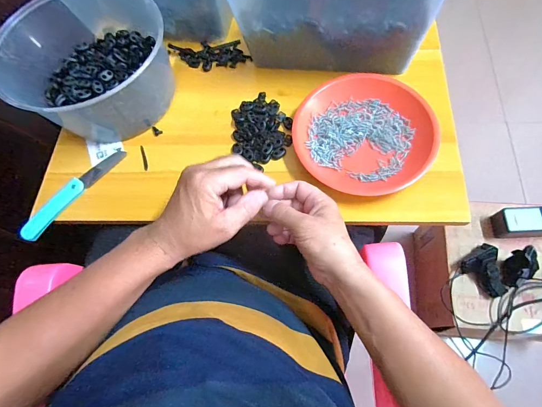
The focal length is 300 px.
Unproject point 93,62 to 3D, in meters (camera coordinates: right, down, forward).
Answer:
(-0.270, -0.216, 0.521)

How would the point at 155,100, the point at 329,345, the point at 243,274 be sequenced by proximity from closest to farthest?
the point at 329,345 < the point at 243,274 < the point at 155,100

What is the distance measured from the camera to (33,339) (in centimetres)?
27.8

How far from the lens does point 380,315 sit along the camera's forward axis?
29.2 cm

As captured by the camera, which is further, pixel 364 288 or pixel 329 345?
pixel 329 345

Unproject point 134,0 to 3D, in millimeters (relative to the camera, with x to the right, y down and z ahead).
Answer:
(-223, -337, 562)

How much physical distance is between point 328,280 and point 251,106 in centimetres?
29.4

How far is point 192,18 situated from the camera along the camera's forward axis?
0.555 meters

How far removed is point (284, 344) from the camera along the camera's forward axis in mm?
308

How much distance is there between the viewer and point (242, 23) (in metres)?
0.447

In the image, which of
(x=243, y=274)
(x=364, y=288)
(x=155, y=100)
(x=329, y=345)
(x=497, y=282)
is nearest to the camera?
(x=364, y=288)

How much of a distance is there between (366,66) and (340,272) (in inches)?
13.93

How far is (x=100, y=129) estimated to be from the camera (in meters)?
0.493

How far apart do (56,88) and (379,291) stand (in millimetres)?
555

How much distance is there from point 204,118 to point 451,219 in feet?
1.285

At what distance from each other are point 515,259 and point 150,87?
0.705 metres

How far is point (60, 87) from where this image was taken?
1.697 ft

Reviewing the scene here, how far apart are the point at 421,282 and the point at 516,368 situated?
33.8cm

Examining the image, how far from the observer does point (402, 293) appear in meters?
0.348

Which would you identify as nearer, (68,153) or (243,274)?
(243,274)

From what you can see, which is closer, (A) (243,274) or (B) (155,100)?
(A) (243,274)

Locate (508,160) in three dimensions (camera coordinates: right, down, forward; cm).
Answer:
(81.3, -14.7, 96.2)

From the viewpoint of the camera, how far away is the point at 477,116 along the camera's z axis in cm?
110.2
